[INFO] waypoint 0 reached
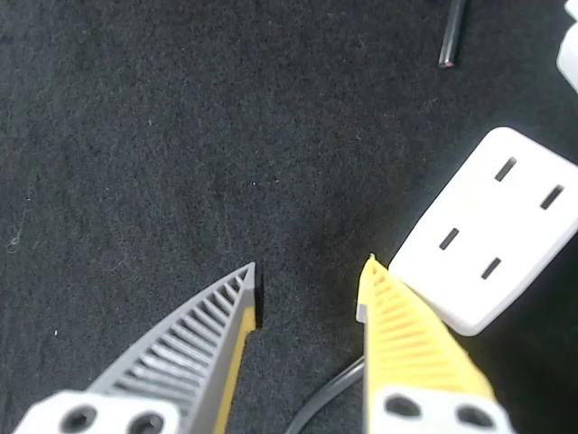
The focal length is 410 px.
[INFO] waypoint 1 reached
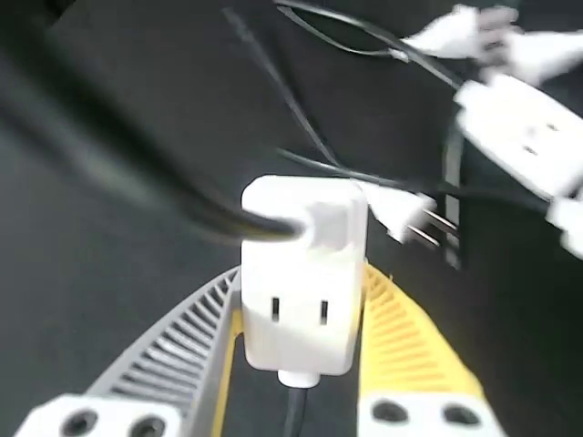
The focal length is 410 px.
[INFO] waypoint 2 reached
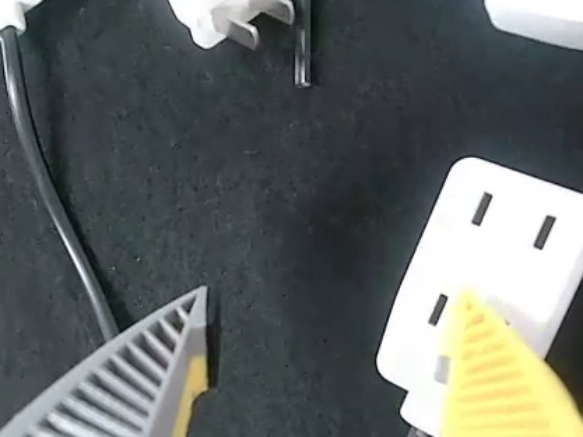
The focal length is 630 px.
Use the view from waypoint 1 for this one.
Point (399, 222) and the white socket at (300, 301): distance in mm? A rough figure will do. 116 mm.
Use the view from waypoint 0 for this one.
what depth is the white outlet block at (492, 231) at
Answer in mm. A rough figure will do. 88 mm.
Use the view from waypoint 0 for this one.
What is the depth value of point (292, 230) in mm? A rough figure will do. 115 mm.
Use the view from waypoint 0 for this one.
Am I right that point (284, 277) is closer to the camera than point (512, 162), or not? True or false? False.
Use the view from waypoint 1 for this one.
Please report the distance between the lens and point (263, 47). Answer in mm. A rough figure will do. 276 mm.
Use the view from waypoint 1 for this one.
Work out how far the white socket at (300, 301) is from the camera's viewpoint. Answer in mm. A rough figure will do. 113 mm.
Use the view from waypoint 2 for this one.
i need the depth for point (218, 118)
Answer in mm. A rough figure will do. 143 mm.
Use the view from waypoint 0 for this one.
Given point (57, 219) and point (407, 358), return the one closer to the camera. Point (407, 358).
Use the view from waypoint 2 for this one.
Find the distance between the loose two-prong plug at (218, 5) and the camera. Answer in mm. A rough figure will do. 138 mm.
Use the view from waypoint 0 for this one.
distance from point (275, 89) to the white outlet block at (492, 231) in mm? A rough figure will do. 70 mm.
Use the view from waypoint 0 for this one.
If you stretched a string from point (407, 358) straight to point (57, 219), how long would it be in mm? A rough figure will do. 132 mm.
